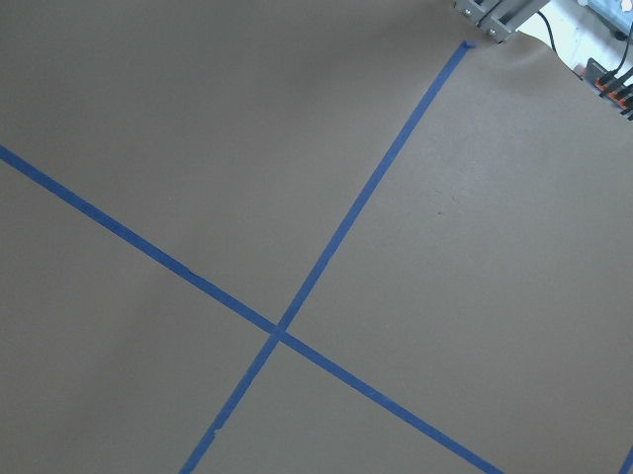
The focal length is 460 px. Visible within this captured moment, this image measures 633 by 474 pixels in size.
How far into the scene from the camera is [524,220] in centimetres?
48.0

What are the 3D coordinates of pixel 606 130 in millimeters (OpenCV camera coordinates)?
(317, -119, 502)

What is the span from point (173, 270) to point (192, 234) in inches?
1.43

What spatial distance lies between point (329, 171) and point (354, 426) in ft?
0.81

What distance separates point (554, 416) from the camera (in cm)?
47.6

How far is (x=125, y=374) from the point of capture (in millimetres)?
404

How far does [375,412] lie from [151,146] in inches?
12.83

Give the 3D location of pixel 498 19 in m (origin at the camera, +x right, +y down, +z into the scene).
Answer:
(0.180, -0.218, 0.454)

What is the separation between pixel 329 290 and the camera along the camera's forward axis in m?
0.44

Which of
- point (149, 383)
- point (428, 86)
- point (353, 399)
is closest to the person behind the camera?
point (149, 383)

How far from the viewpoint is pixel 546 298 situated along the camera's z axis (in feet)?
1.58

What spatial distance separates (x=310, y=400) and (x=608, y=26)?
62.1 cm

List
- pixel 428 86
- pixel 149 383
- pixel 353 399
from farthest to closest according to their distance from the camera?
pixel 428 86, pixel 353 399, pixel 149 383

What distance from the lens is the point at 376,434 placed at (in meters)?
0.44

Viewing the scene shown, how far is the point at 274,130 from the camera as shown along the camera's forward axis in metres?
0.44

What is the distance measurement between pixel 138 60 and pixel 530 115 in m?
0.40

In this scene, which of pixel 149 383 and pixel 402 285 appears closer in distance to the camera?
pixel 149 383

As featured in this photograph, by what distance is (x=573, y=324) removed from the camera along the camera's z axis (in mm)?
485

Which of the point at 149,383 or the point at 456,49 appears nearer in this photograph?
the point at 149,383

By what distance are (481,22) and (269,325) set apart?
37.1 centimetres

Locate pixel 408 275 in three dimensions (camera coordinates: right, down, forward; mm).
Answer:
(91, 35, 456)

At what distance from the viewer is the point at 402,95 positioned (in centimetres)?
46.3

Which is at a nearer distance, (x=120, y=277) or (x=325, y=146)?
(x=120, y=277)
